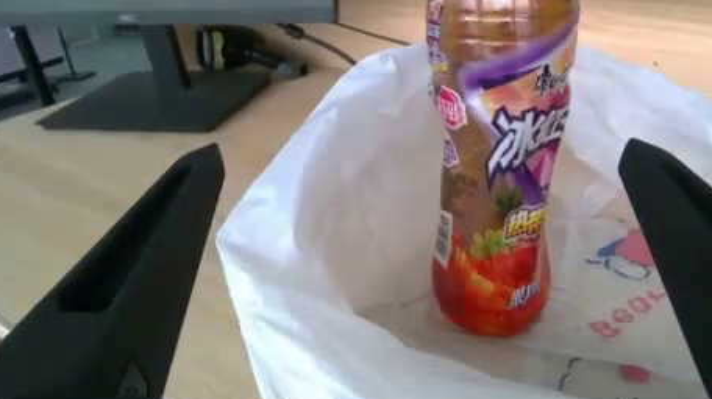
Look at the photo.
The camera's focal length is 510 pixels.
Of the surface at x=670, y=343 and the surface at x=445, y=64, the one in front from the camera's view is the surface at x=445, y=64.
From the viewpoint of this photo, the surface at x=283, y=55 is 73.1 cm away.
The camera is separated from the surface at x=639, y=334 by 26.6 cm.
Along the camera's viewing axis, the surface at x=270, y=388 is 18.8 cm out.
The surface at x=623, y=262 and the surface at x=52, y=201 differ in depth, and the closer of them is the surface at x=623, y=262.
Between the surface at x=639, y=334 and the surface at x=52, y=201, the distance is 47.9 cm.
